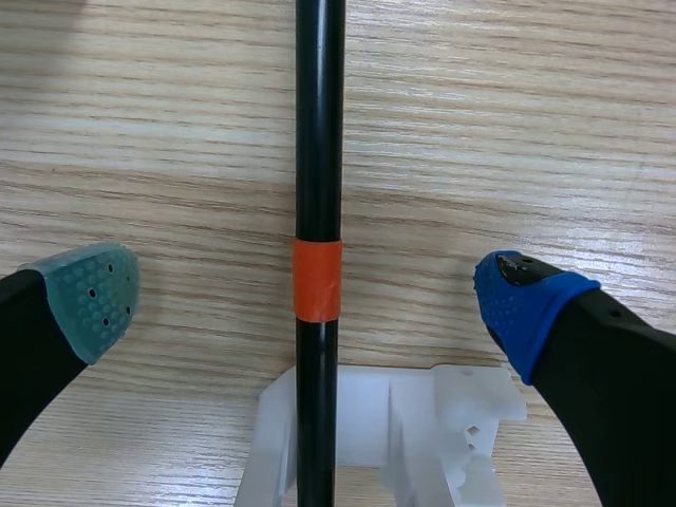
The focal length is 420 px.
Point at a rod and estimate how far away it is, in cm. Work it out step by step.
Location: (319, 158)
Edge pixels: (294, 253), (340, 253)
Apparent size = 340 - 294 = 46 px
True size ≈ 1.0 cm
Depth = focal length × true size / apparent size = 420 × 1.0 / 46 = 9.1 cm
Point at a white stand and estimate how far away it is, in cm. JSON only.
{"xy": [423, 424], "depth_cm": 12.0}
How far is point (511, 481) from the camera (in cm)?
16.4
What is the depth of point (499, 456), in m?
0.160
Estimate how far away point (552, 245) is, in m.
0.133
